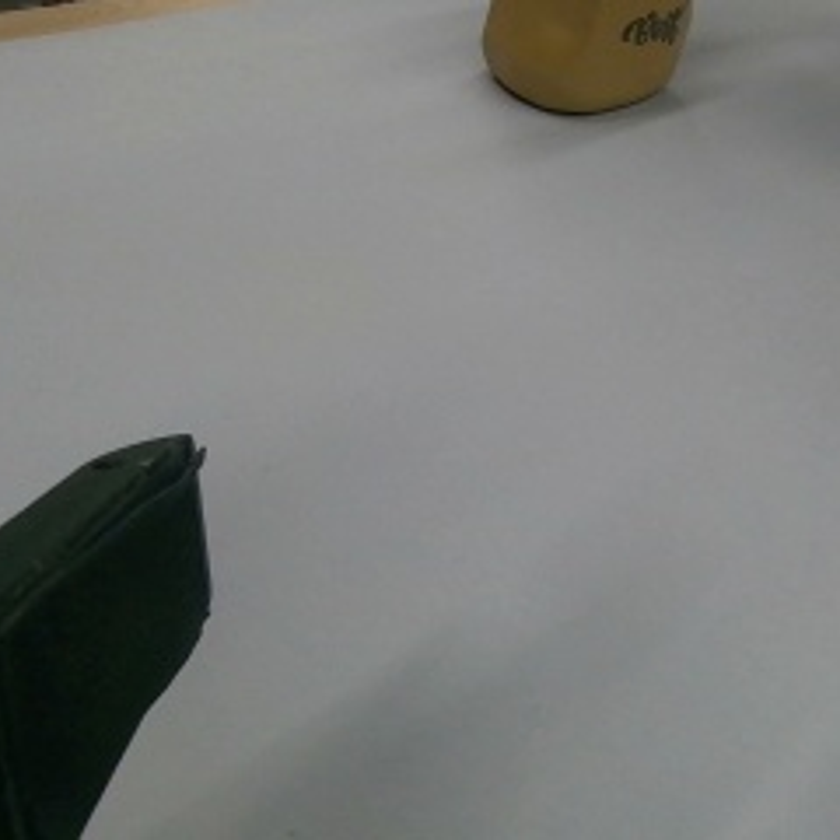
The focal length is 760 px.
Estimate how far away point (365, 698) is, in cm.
13.6
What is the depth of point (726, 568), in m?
0.161
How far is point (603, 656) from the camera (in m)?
0.145
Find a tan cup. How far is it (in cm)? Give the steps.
Position in the image: (582, 54)
Endpoints: (488, 56), (677, 56)
Apparent span = 677 − 488 = 189 px
Real span ≈ 7.7 cm
Depth = focal length × real span / apparent span = 760 × 7.7 / 189 = 31.0 cm
